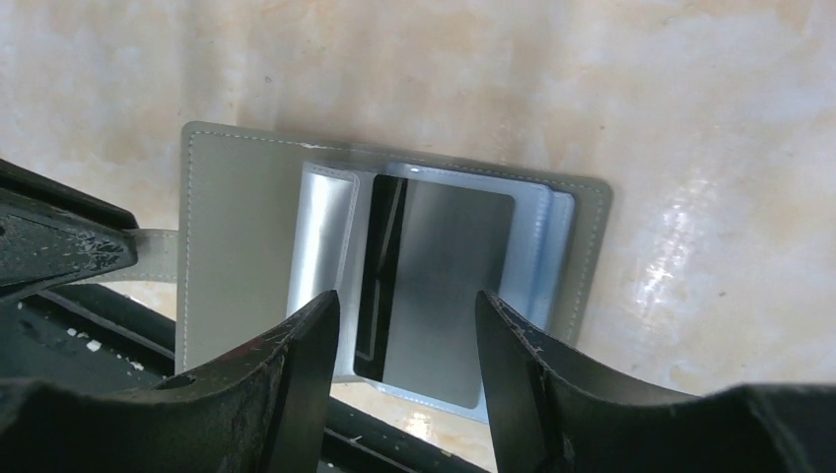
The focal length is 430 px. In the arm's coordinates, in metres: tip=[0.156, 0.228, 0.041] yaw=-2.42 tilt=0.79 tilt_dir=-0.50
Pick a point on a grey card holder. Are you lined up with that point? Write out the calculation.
Grey card holder: at (294, 201)
Going straight down, the gripper lands at: (416, 291)
Gap right in the image ≈ -0.043 m
Gap up in the image ≈ 0.033 m
Image right, in the arm's axes = (cos(yaw), sin(yaw)) = (cos(-2.42), sin(-2.42)) = (-0.751, -0.661)
Image up, in the arm's axes = (-sin(yaw), cos(yaw)) = (0.661, -0.751)
Move = gap right · image right + gap up · image up = -0.043 · (-0.751, -0.661) + 0.033 · (0.661, -0.751) = (0.054, 0.004) m
New position = tip + move = (0.156, 0.228) + (0.054, 0.004) = (0.210, 0.232) m
Distance to move = √(0.054² + 0.004²) = 0.054 m
Lined up (within 0.02 m)? 0.054 ≥ 0.02, so no
